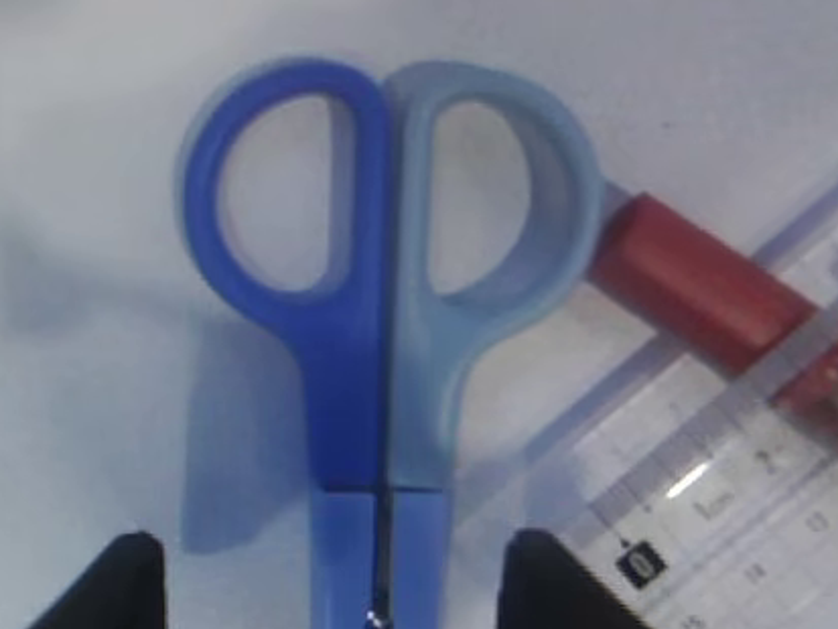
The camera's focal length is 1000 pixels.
Prompt: If the image were rotated by 180 degrees, would the ruler at (800,473) lie to the right or left of the scissors at (378,496)?
Options: left | right
Response: left

Prompt: Of the two ends of the x-interval covering the scissors at (378,496) and the ruler at (800,473), which, right or left, is set by the ruler at (800,473)?
Options: left | right
Response: right

